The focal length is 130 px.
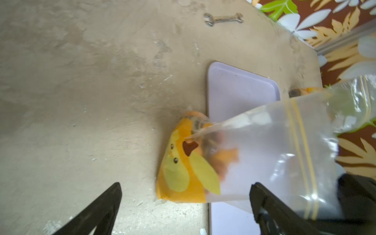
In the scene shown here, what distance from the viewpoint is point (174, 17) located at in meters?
0.29

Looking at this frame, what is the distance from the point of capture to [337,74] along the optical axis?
617mm

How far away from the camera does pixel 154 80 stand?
245 mm

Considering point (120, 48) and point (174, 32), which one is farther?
point (174, 32)

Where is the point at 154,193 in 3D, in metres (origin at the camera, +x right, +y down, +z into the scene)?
(-0.054, 0.120, 0.218)

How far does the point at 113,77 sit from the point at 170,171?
0.17 meters

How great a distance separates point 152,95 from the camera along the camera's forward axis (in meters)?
0.24

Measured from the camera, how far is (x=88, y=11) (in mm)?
212

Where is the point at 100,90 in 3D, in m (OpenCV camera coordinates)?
(-0.134, -0.036, 0.204)

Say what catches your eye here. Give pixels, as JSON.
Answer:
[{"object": "bag", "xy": [254, 154]}]

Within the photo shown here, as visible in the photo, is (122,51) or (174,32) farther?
(174,32)

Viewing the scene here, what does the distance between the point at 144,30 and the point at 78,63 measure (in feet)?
0.41

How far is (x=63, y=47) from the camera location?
0.625 feet

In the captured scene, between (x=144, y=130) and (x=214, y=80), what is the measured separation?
18.8cm

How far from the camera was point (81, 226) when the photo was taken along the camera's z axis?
0.06m

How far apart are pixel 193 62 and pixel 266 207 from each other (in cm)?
27.0

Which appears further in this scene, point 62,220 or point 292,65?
point 292,65

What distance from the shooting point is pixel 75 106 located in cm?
18.7
